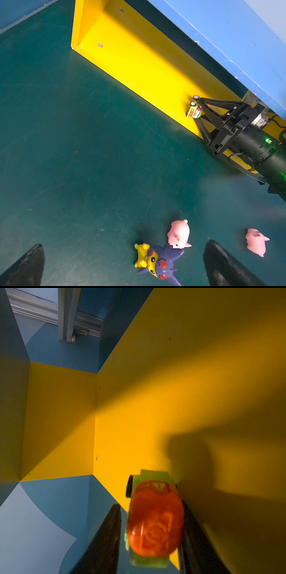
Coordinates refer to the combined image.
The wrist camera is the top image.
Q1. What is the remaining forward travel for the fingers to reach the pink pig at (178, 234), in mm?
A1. Something like 116 mm.

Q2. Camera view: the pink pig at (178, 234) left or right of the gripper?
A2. Right, I think.

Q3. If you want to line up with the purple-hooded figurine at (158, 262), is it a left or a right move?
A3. It's right for the purple-hooded figurine at (158, 262).

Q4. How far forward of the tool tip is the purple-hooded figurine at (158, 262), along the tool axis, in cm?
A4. It's 6.5 cm.

